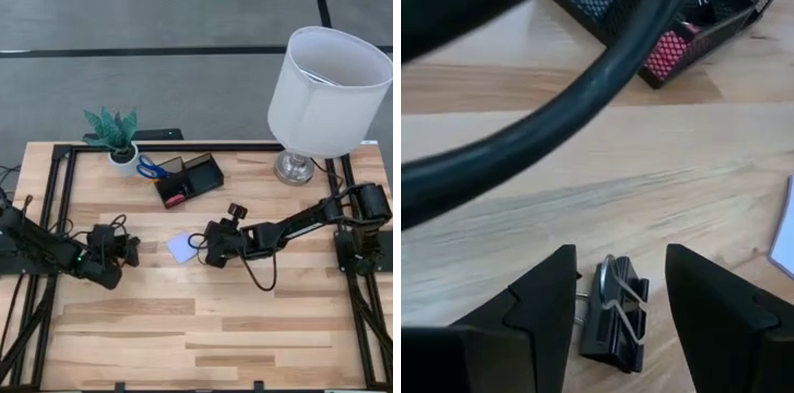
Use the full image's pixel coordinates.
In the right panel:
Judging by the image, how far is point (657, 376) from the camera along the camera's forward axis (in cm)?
12.0

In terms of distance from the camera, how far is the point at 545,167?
14.8 centimetres

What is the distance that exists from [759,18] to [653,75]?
223mm

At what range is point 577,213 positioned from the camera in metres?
0.142

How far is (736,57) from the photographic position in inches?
11.33

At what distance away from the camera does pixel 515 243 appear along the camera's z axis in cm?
12.5

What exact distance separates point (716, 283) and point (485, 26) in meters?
0.170

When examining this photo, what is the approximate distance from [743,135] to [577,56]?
0.114 meters

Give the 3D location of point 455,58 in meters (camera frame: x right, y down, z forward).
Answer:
(-0.065, -0.063, 0.161)

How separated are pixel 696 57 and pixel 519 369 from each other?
0.773 ft

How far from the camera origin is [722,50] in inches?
11.17

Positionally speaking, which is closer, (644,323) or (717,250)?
(644,323)

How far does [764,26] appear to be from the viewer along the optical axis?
1.162 ft

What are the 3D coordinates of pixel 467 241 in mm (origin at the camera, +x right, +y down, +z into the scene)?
(-44, 15, 118)

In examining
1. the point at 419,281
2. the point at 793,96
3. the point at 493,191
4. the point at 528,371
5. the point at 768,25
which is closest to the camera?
the point at 528,371

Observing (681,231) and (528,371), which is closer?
(528,371)

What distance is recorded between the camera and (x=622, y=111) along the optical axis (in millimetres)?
190
